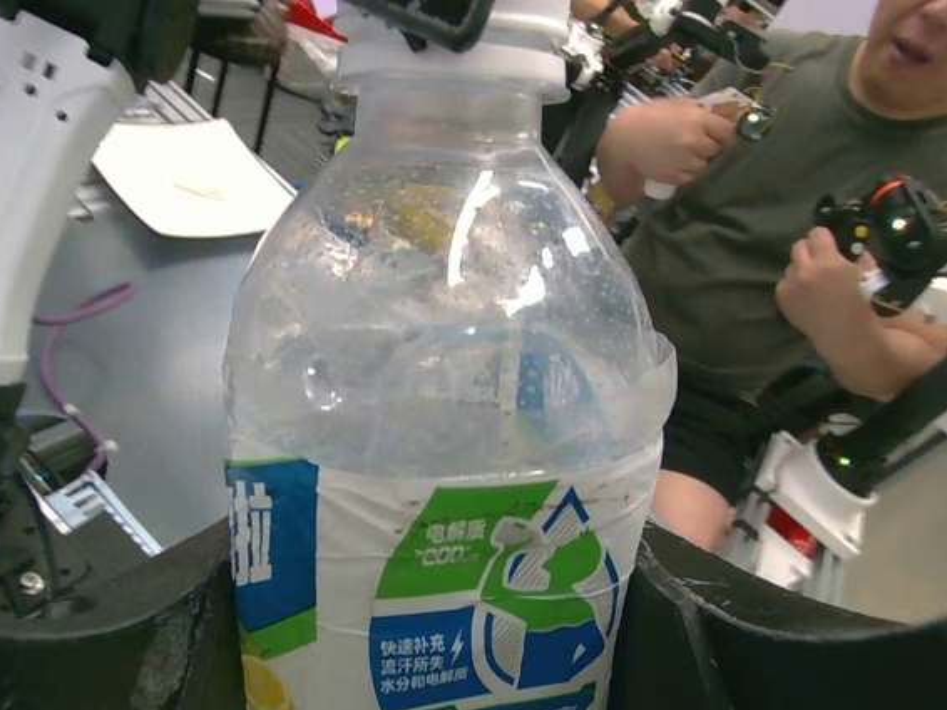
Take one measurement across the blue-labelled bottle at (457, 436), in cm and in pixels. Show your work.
True size ≈ 6.2 cm
Edges: (228, 436), (661, 436)
Apparent size = 661 − 228 = 433 px
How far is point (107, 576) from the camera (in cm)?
46.3
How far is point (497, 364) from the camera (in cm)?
8.5
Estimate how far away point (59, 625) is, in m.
0.065
